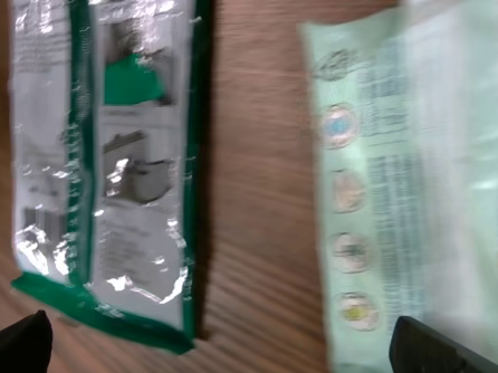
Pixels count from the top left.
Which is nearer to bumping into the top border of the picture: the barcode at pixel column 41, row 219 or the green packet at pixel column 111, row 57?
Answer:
The green packet
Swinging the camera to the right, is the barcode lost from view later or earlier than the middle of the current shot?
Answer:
Earlier
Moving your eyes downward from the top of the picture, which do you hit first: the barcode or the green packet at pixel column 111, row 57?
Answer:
The green packet
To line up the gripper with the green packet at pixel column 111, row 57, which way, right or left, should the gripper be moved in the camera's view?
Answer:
Left
